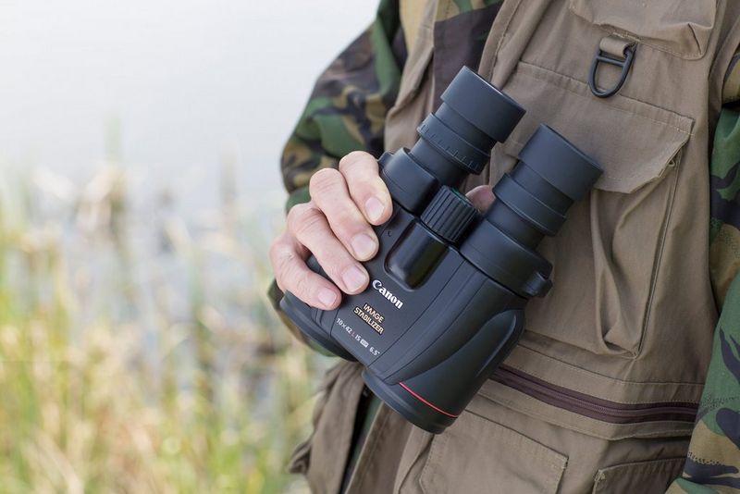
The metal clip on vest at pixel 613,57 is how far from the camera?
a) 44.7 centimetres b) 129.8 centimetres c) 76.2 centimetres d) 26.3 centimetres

c)

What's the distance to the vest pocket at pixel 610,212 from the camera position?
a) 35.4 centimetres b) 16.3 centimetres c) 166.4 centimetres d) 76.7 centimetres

d)

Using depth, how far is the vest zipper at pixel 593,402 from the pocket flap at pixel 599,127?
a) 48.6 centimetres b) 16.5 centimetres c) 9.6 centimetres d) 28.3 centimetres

b)

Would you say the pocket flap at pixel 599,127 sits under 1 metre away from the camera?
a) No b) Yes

b)

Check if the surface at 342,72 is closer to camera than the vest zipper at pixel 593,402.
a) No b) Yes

a)

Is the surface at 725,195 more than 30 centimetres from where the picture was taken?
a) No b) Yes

b)

